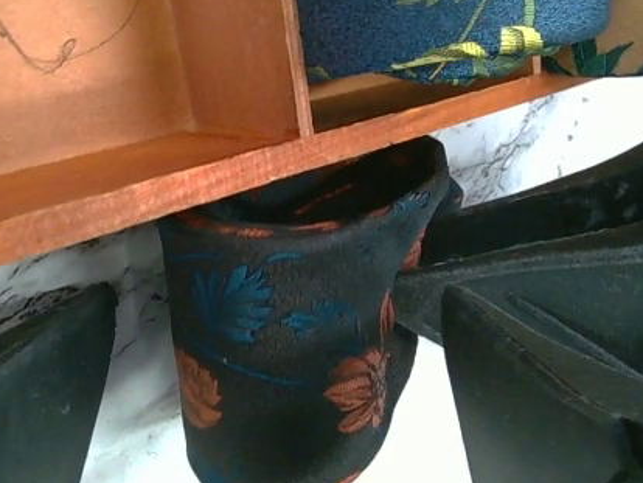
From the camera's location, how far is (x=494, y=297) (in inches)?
6.65

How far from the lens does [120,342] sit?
0.157m

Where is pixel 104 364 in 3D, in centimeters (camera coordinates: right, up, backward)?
(-5.0, -2.8, -13.9)

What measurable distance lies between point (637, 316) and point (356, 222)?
8.6 centimetres

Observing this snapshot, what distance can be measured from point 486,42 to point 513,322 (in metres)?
0.052

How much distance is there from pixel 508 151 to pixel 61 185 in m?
0.193

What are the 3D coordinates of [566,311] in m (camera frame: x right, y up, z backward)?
(0.065, -0.019, -0.165)

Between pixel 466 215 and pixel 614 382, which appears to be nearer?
pixel 614 382

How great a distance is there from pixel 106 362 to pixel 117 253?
2.8 centimetres

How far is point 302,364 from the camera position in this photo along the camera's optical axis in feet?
0.413

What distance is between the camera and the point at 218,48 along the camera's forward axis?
134mm

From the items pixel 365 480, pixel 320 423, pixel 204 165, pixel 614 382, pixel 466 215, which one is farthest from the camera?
pixel 365 480

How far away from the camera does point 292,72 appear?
0.384 feet

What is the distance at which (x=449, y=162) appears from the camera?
0.230 meters

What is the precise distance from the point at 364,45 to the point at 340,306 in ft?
0.169

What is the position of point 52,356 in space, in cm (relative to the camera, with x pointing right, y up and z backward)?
(-4.9, -2.1, -10.9)

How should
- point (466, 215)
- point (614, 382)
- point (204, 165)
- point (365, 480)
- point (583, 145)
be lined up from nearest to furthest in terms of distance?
1. point (614, 382)
2. point (204, 165)
3. point (466, 215)
4. point (365, 480)
5. point (583, 145)

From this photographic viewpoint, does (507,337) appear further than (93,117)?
No

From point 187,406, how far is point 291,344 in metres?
0.035

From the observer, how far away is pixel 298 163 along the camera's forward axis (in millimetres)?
123

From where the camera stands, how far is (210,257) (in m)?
0.116

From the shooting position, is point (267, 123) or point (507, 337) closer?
point (507, 337)

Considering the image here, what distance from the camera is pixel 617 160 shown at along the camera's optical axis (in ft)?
0.620
